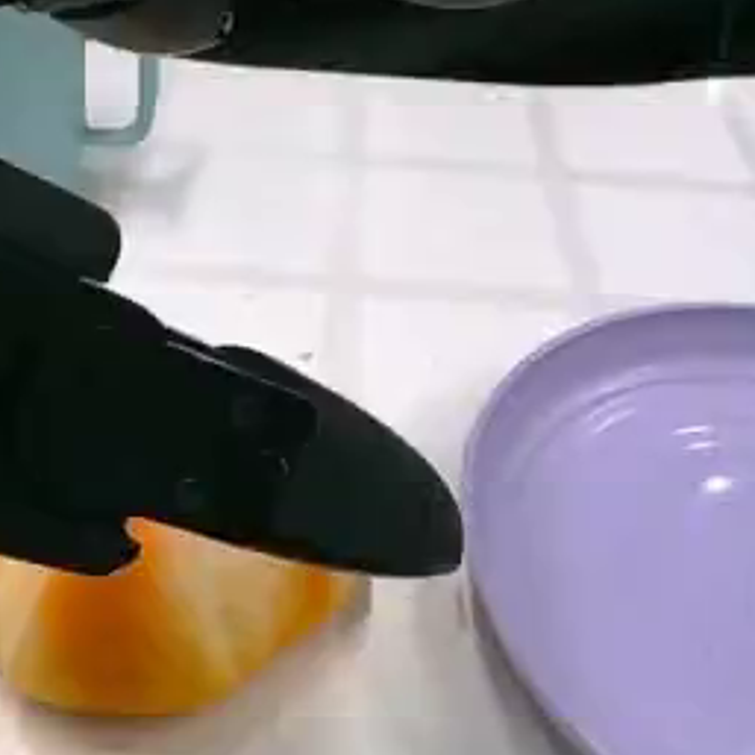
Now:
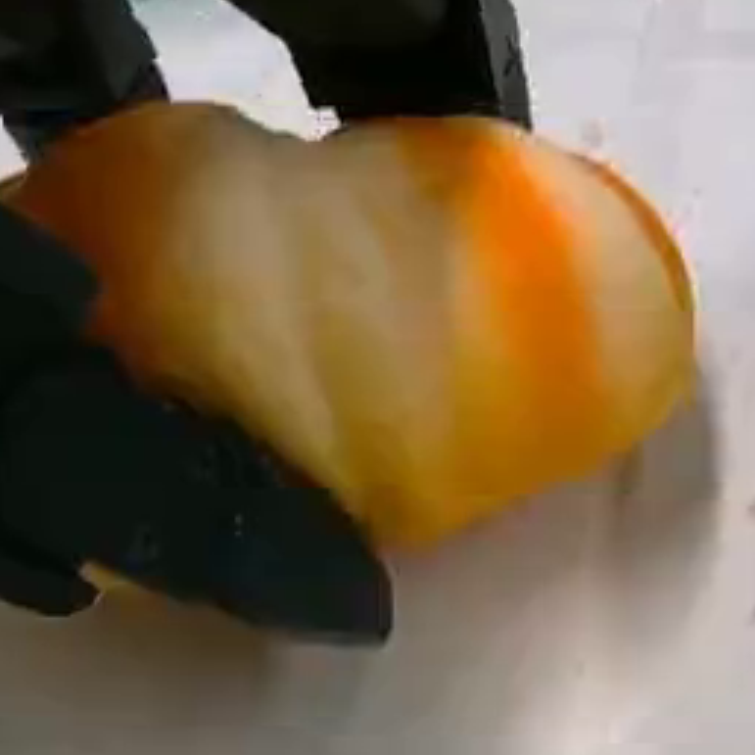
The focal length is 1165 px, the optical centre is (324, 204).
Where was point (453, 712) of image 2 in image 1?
[270, 680]
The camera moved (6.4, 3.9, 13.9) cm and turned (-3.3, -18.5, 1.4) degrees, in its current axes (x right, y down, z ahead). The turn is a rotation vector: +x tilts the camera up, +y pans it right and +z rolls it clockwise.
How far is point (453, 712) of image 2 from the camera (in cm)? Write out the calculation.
Match in image 1: (270, 680)
Lens distortion: small
Without the rotation = (270, 680) rotated by (3.3, 18.5, -1.4) degrees = (663, 616)
Disparity in x = 663 - 453 = 210 px
Pixels from centre = 663 - 324 = 339 px
Depth = (focal length * move right - pixels from centre * move ahead) / disparity = (1165 * 6.4 - 339 * 13.9) / 210 = (7456 - 4712.1) / 210 = 2743.9 / 210 = 13.1 cm
